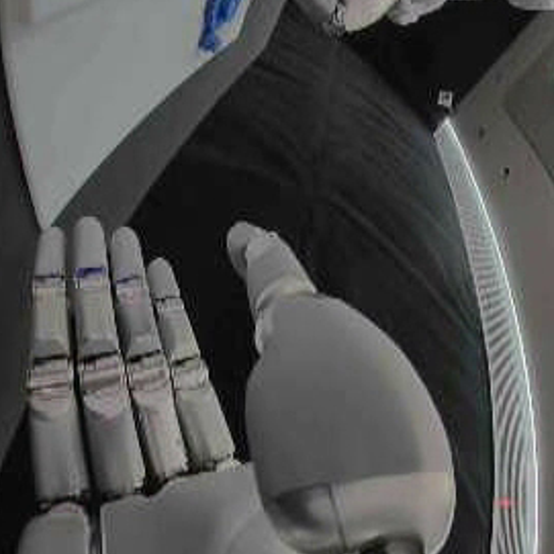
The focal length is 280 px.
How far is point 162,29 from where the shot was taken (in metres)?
0.172

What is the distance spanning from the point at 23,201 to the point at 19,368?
0.129 meters

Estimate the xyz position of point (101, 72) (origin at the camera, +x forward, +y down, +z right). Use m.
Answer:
(0.131, -0.105, -0.104)

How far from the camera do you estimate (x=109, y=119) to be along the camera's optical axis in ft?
0.548

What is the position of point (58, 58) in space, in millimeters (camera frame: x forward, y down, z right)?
(91, -89, -101)

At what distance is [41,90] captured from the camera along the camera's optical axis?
0.090 m

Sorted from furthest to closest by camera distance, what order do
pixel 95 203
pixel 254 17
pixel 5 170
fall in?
pixel 254 17, pixel 95 203, pixel 5 170

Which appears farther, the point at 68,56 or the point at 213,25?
the point at 213,25

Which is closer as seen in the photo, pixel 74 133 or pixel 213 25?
pixel 74 133

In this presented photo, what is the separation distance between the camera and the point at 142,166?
29.6 cm

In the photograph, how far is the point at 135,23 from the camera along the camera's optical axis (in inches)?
5.40

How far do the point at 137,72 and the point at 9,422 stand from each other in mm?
272

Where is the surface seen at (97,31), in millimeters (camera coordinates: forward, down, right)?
(108, -111, -93)

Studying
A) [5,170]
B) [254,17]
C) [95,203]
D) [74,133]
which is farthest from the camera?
[254,17]

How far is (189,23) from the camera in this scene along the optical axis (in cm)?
20.7

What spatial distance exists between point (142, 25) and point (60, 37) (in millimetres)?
76

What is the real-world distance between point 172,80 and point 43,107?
172 mm

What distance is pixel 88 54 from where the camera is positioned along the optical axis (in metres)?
0.111

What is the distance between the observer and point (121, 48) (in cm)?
13.7

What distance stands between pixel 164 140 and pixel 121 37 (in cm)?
21.3

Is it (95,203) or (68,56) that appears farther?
(95,203)

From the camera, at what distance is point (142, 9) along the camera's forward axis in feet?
0.441

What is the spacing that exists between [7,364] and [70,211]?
112 mm
